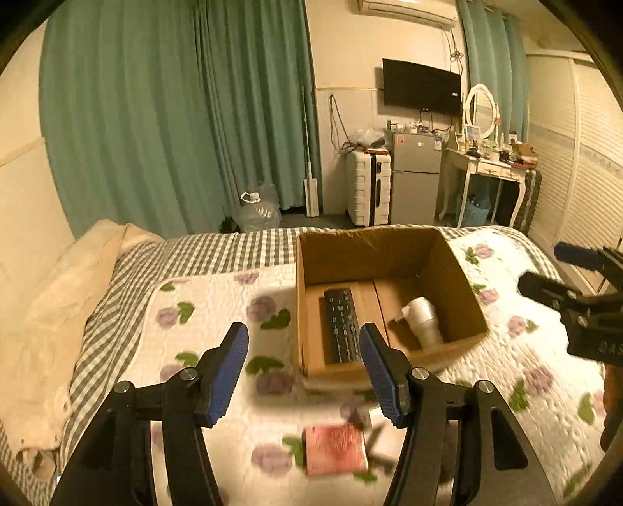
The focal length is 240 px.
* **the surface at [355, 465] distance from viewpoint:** 19.6 cm
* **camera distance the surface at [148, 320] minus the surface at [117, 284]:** -8.5 cm
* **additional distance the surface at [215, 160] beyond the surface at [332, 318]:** 157.6 cm
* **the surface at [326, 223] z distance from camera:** 207.2 cm
